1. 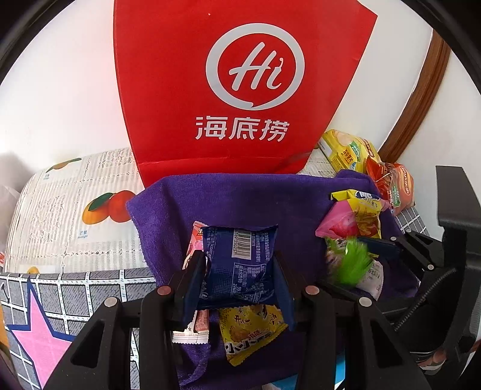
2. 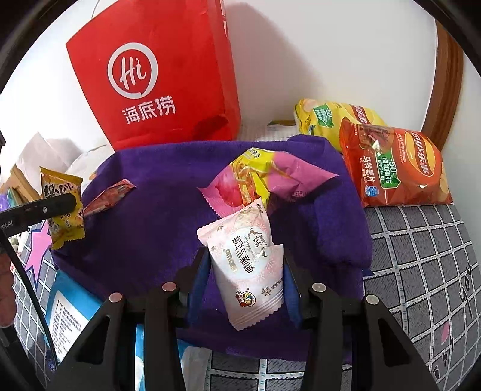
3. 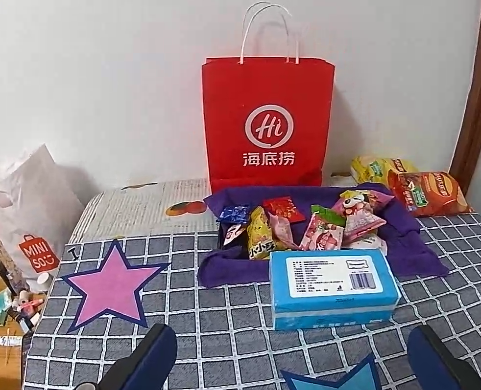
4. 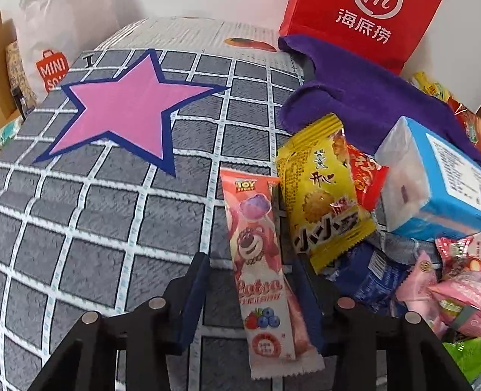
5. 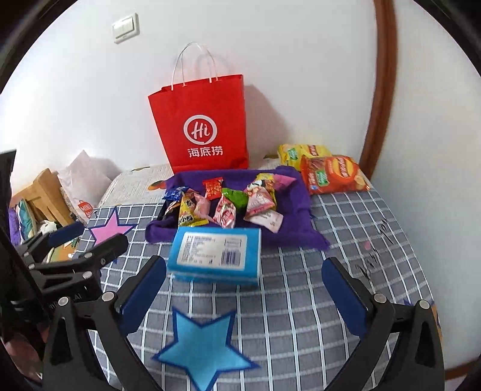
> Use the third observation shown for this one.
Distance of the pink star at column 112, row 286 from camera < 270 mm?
Nope.
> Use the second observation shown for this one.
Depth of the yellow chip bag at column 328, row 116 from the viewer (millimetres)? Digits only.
218
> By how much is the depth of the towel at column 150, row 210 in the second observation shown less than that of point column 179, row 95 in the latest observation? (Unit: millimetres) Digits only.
148
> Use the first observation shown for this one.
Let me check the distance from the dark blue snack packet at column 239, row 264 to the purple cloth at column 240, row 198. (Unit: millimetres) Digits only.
114
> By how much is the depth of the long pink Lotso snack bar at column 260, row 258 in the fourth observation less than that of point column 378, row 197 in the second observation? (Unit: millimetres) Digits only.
47
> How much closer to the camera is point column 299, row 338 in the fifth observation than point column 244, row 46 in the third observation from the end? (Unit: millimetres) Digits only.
336
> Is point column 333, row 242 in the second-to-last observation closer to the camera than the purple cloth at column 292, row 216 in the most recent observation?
Yep.
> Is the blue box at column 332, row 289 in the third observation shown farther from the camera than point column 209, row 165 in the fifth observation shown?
Nope.
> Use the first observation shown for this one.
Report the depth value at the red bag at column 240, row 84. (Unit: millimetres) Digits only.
127
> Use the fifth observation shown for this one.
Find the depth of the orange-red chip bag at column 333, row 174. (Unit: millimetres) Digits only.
440
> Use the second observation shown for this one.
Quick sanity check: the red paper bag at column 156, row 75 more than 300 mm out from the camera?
Nope.
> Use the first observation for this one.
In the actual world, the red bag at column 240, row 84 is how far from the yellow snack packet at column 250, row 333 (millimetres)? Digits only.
196
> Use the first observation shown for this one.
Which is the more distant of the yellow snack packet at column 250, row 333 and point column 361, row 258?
point column 361, row 258
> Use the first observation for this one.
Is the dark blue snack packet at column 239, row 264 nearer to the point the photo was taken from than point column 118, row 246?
Yep.
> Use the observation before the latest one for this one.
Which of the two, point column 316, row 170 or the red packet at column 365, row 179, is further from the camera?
red packet at column 365, row 179
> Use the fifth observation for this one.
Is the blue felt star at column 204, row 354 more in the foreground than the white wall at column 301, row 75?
Yep.
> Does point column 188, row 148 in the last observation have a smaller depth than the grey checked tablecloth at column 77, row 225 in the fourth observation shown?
Nope.
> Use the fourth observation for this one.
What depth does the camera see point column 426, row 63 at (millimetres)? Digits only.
363
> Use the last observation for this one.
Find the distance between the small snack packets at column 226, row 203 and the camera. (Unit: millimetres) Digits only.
380
